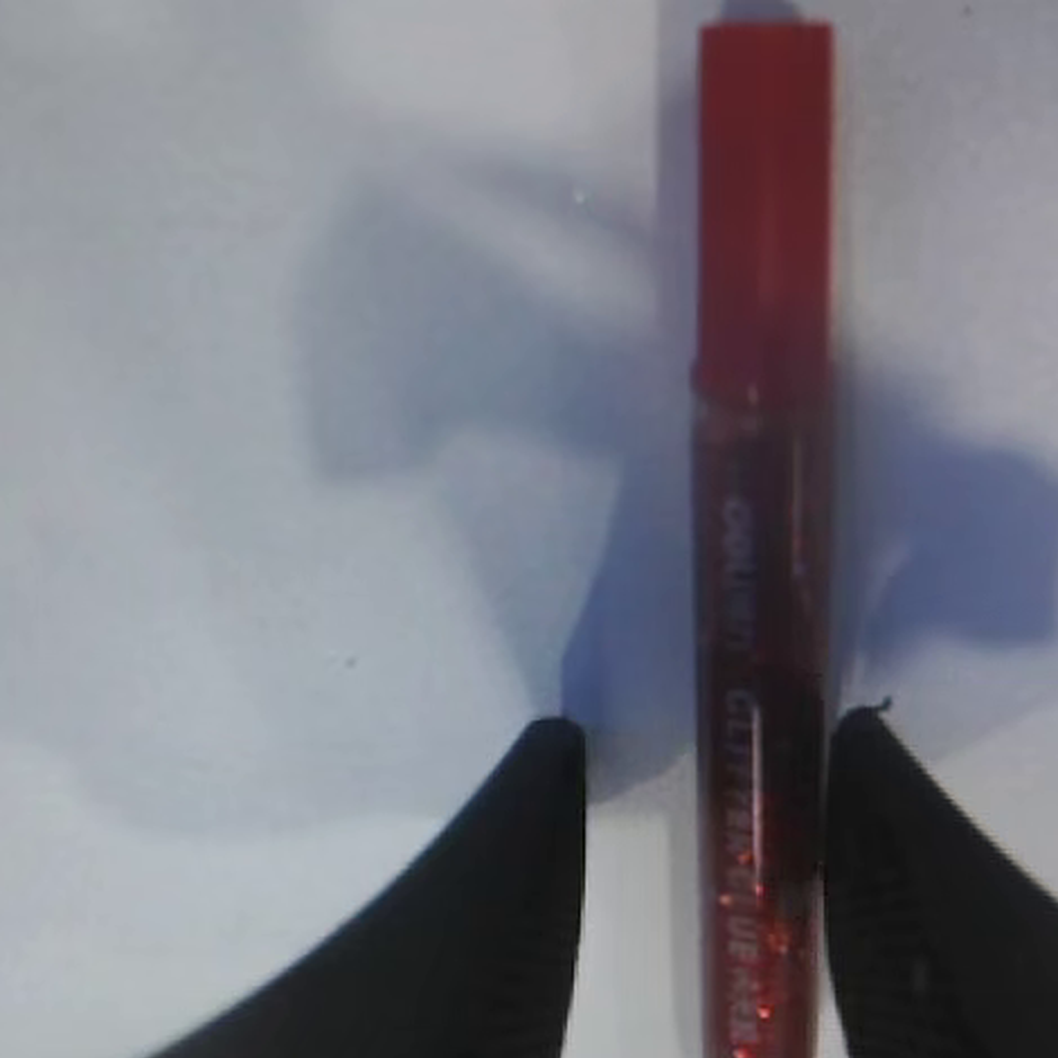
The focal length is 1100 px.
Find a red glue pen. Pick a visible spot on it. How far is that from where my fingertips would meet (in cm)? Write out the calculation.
Where the fingertips would meet: at (706, 795), depth ≈ 12.0 cm
Red glue pen: at (759, 451), depth ≈ 10.2 cm
Forward = object depth − fingertip depth = 10.2 − 12.0 = -1.8 cm
Right of the fingertips ≈ 0.5 cm
Down from the fingertips ≈ -3.7 cm
Straight-line distance = √(forward² + right² + down²) = √((-1.8)² + 0.5² + (-3.7)²) = 4.1 cm
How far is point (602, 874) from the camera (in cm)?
13.1
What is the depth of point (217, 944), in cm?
13.3
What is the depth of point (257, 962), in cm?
13.4
